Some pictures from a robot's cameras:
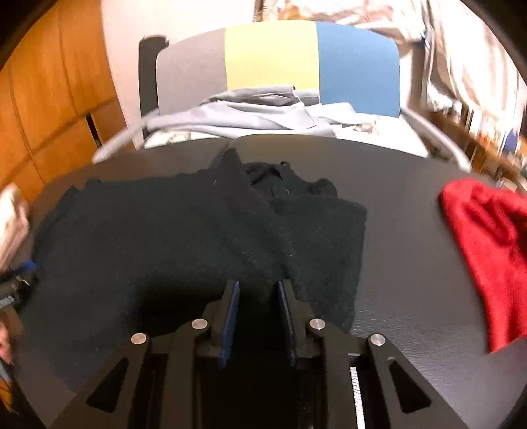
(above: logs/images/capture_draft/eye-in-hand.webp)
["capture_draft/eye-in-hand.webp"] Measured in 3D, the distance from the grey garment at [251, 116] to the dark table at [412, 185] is 55 cm.
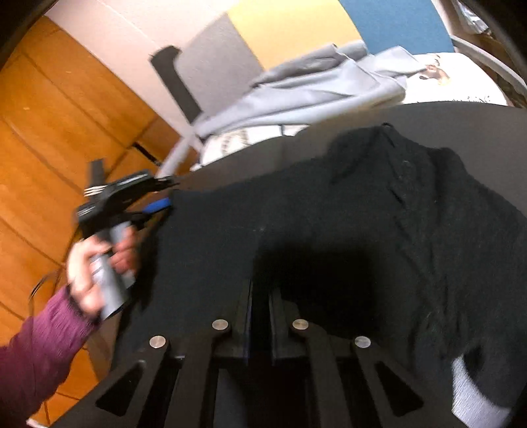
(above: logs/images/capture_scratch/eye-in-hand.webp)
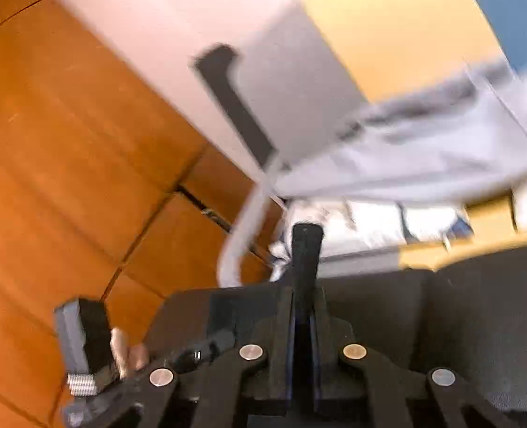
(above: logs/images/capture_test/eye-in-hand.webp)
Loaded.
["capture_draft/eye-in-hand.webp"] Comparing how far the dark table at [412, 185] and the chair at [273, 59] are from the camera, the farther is the chair.
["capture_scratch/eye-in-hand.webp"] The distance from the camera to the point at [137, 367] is 5 cm.
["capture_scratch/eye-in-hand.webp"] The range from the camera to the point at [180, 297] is 16 cm.
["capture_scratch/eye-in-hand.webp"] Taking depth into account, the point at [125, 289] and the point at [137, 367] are 15 cm apart.
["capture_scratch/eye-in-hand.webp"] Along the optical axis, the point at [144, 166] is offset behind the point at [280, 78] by 59 cm.
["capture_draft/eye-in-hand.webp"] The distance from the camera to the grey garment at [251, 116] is 61 cm.
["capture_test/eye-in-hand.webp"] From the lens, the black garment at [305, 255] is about 10 cm away.
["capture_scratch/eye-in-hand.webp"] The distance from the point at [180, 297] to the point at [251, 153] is 19 cm.
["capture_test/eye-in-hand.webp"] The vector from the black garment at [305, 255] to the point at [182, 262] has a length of 118 cm.
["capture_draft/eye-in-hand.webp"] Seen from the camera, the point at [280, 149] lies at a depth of 33 cm.
